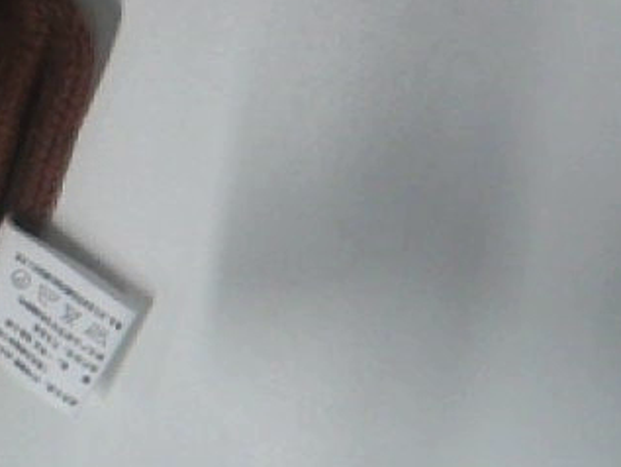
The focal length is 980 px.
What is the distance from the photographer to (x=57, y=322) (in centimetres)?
18.3

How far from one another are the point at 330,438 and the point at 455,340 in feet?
0.10

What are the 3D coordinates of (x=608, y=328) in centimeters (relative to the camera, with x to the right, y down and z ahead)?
(4.6, 1.5, 15.5)

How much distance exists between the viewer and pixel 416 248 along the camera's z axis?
0.16 metres

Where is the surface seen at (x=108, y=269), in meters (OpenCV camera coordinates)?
(-0.038, 0.007, 0.182)

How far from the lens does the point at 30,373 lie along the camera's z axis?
7.37 inches

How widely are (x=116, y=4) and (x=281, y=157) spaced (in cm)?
4.0

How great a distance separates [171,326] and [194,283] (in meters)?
0.01

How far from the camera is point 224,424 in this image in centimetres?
18.1

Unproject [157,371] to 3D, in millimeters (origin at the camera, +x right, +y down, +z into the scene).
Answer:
(-29, 26, 183)

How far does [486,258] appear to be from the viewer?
6.25 inches

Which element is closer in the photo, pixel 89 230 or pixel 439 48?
pixel 439 48

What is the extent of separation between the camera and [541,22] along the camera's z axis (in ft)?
0.49

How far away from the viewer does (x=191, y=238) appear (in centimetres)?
17.5

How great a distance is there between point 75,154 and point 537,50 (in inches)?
3.31

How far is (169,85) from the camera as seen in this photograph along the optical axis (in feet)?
0.56

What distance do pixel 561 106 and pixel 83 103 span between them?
8.2 cm

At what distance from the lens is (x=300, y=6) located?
160 mm
